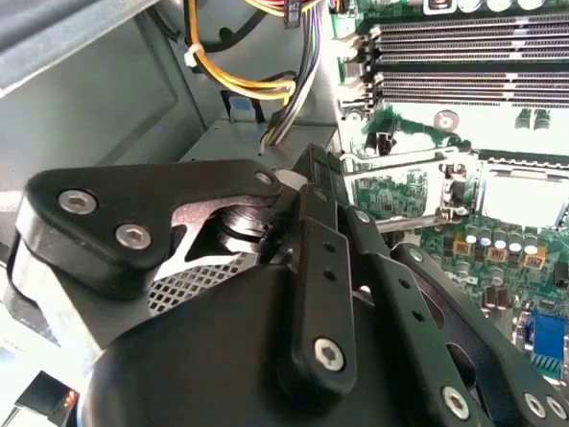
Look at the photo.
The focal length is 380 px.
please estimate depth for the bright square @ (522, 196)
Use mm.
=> 179
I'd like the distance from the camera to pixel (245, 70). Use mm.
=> 216
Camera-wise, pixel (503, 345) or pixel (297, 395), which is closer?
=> pixel (297, 395)
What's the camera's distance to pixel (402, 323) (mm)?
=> 81
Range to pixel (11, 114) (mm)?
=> 156
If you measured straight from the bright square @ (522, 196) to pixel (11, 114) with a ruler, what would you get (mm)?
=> 230
